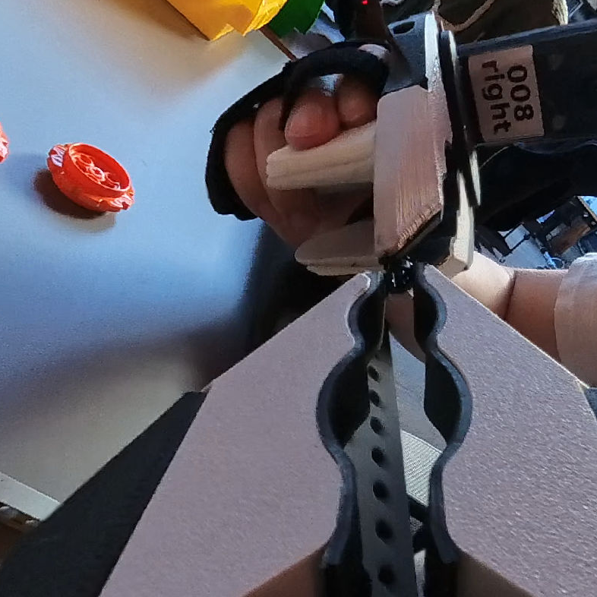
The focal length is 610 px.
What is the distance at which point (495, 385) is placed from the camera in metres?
0.092

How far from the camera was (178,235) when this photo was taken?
349 millimetres

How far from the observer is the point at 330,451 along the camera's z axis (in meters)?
0.084

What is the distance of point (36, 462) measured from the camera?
0.203 meters

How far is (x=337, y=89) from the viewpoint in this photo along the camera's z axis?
8.44 inches

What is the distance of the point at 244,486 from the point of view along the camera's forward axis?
0.081m

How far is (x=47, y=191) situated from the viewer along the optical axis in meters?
0.301
